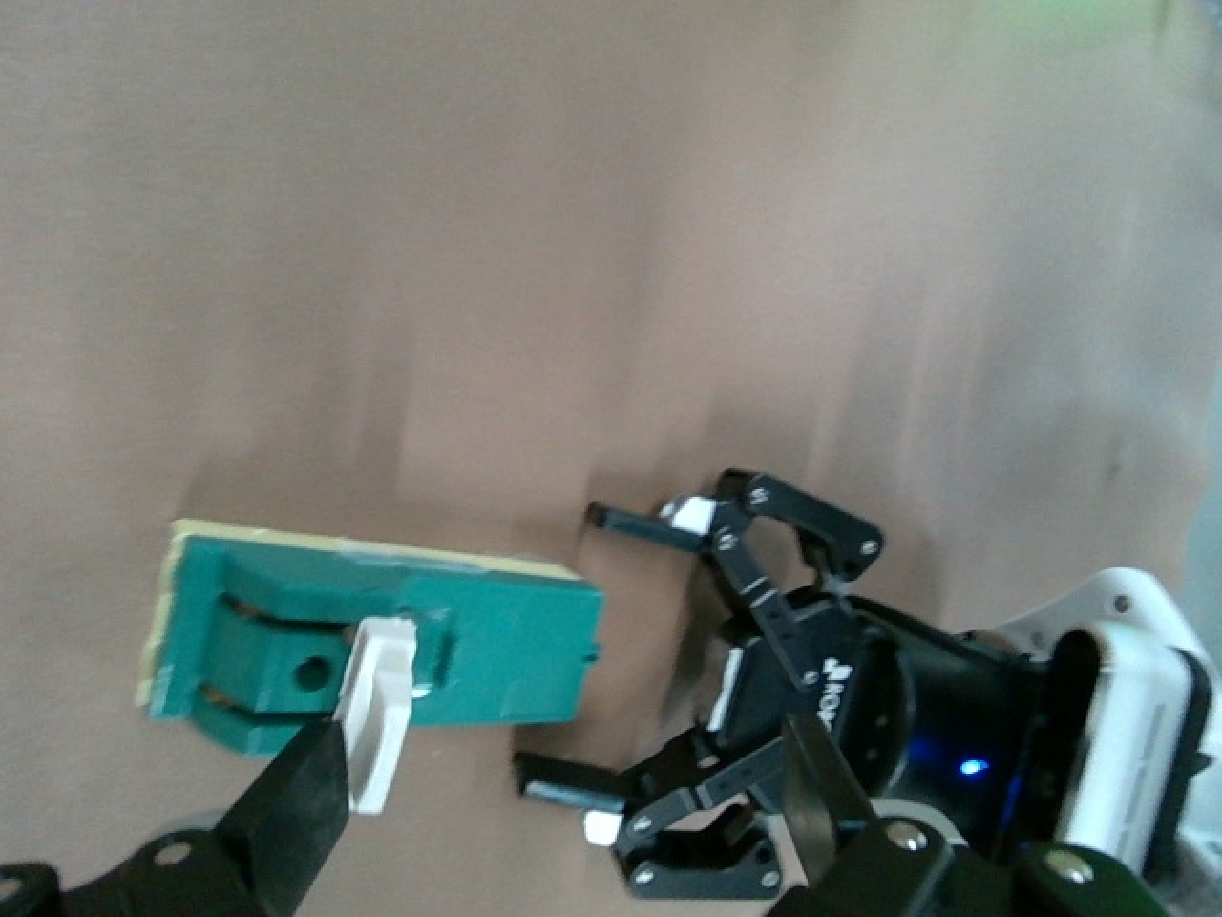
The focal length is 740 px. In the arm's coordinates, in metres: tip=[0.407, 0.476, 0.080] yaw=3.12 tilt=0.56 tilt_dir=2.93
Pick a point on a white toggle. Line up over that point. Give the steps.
White toggle: pixel (375, 696)
Where the gripper would land: (474, 639)
Gap right in the picture ≈ -0.037 m
Gap up in the picture ≈ 0.014 m, after correcting for the viewing angle (in raw pixels, the point is below the landing spot)
Picture right, in the arm's axes = (cos(yaw), sin(yaw)) = (cos(3.12), sin(3.12)) = (-1.000, 0.022)
Picture up, in the arm's axes = (-sin(yaw), cos(yaw)) = (-0.022, -1.000)
Move = gap right × picture right + gap up × picture up = -0.037 × (-1.000, 0.022) + 0.014 × (-0.022, -1.000) = (0.037, -0.015) m
New position = tip + move = (0.407, 0.476) + (0.037, -0.015) = (0.444, 0.461) m
Distance to move = √(0.037² + (-0.015)²) = 0.040 m
Already lined up (within 0.02 m)? 0.040 ≥ 0.02, so no
